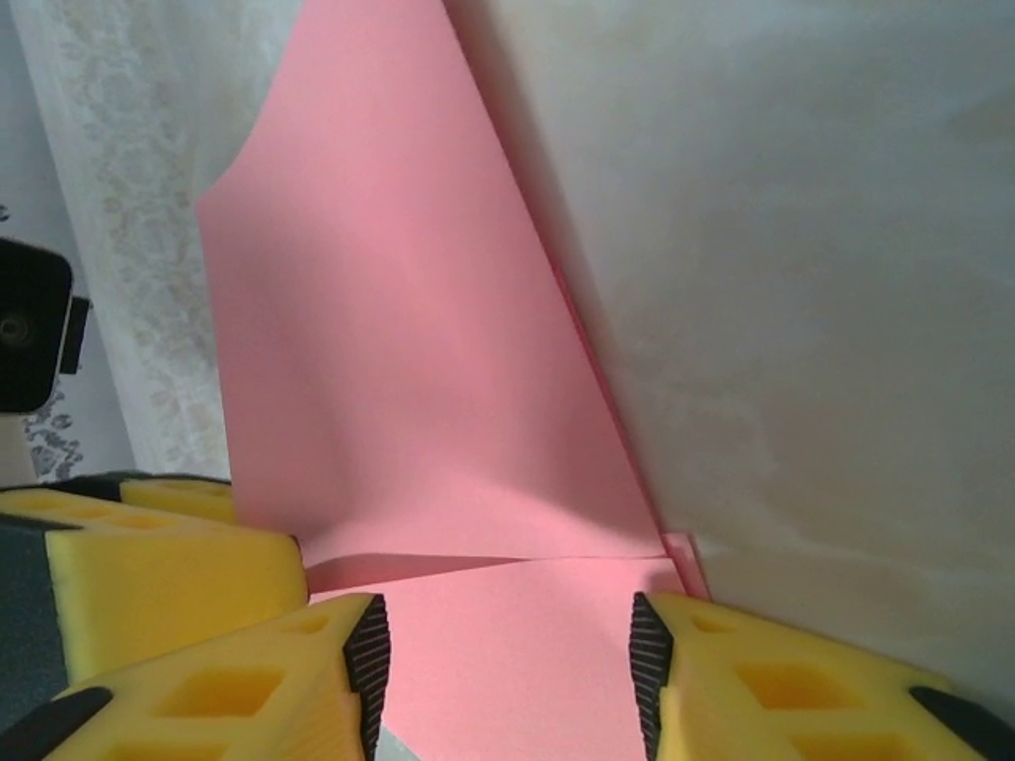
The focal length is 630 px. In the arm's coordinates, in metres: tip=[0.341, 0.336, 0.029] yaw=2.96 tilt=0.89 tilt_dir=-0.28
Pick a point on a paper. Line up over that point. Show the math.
Paper: at (421, 427)
Spot straight below the gripper: (585, 579)
Error right in the image: about -0.042 m
Error up in the image: about 0.014 m
Image right, in the arm's axes = (cos(yaw), sin(yaw)) = (cos(2.96), sin(2.96)) = (-0.984, 0.181)
Image up, in the arm's axes = (-sin(yaw), cos(yaw)) = (-0.181, -0.984)
Move = error right * image right + error up * image up = -0.042 * (-0.984, 0.181) + 0.014 * (-0.181, -0.984) = (0.039, -0.021) m
Target = tip + move = (0.341, 0.336) + (0.039, -0.021) = (0.380, 0.315) m
Length of the move = sqrt(0.039^2 + (-0.021)^2) = 0.044 m
Lined up already (within 0.02 m)? 0.044 >= 0.02, so no
